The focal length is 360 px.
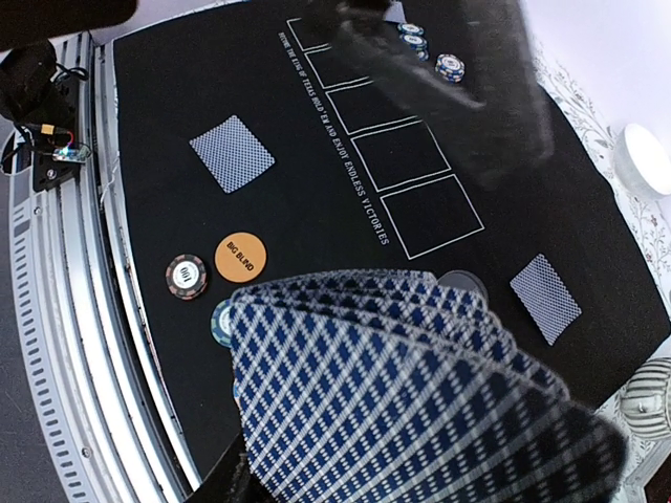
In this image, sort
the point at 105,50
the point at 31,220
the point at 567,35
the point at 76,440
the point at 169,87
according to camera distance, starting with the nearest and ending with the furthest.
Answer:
the point at 76,440
the point at 31,220
the point at 169,87
the point at 105,50
the point at 567,35

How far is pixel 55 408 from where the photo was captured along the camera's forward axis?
255mm

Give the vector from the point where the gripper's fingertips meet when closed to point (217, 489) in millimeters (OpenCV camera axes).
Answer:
(-25, -5, -37)

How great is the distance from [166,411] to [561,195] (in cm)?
50.2

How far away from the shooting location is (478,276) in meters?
0.34

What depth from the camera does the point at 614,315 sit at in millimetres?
343

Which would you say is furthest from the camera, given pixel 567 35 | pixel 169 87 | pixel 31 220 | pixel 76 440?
pixel 567 35

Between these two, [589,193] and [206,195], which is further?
[589,193]

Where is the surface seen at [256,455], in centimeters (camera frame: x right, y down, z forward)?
(-1.6, 4.0, 6.1)

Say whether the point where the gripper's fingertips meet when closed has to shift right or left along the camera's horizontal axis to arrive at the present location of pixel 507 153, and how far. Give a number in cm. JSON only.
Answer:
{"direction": "right", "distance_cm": 3.1}

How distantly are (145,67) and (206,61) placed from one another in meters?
0.09

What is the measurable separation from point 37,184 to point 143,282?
8.18 inches

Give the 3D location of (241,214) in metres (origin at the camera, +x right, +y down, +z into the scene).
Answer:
(-0.094, -0.034, 0.339)

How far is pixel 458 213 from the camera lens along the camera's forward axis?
1.193ft

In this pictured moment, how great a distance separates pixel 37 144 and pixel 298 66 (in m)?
0.35

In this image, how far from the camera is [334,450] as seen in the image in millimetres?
50

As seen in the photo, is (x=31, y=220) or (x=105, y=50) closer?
(x=31, y=220)

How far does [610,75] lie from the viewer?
41.3 centimetres

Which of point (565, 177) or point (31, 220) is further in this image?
point (565, 177)

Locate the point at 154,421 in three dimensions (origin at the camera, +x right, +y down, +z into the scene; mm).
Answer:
(-168, 159, 273)

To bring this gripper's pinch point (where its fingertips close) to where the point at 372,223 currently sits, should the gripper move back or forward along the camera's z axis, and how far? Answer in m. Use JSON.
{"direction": "forward", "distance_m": 0.257}

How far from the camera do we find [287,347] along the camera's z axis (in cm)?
5.3

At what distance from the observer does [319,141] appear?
0.38m

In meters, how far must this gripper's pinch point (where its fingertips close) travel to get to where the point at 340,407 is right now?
0.05

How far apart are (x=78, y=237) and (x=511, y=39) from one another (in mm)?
406

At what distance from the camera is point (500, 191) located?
0.38m

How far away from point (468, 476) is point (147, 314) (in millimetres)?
325
